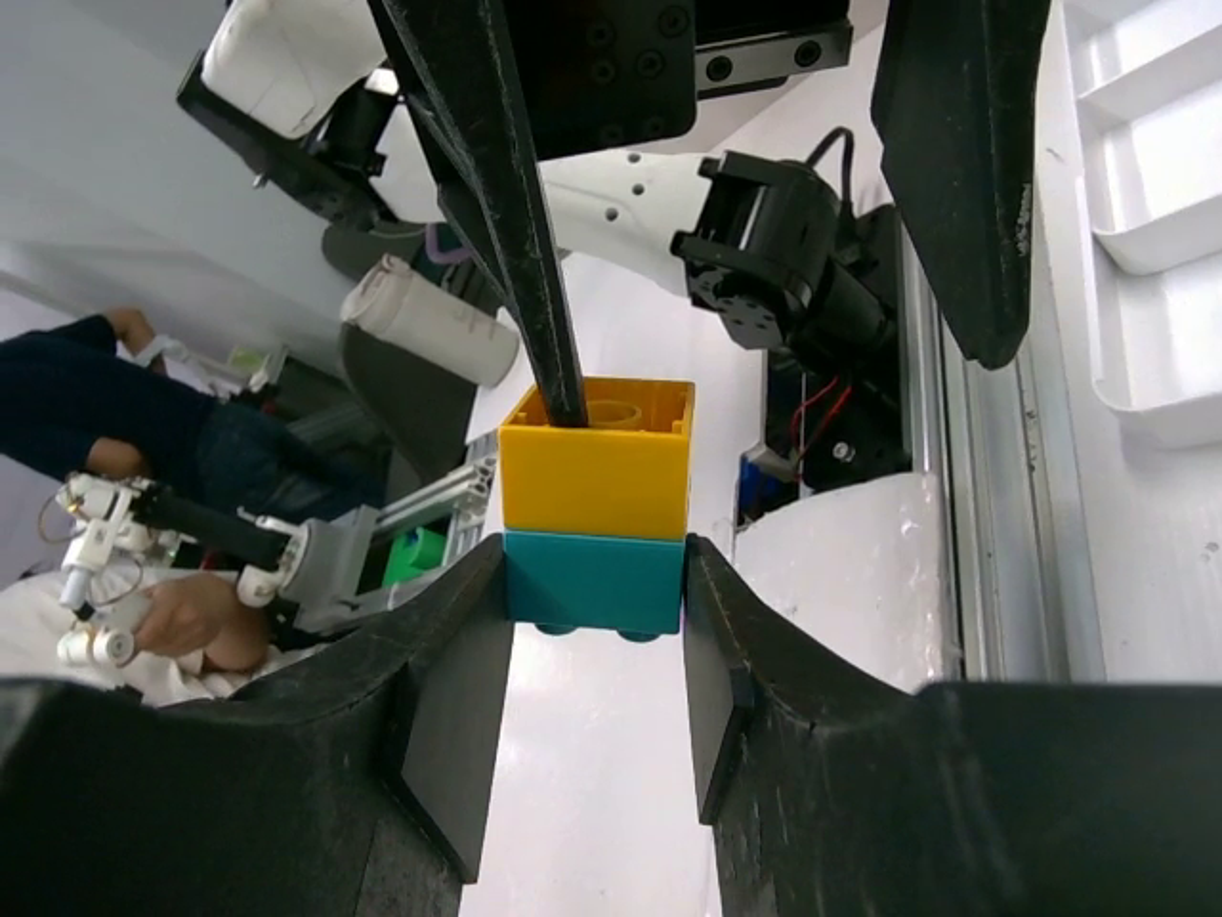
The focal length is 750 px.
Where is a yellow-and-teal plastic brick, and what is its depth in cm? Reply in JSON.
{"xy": [608, 478], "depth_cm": 12.3}
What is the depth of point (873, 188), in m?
0.533
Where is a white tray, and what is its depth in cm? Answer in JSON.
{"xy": [1169, 176], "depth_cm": 36.7}
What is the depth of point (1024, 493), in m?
0.377
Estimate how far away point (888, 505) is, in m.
0.413
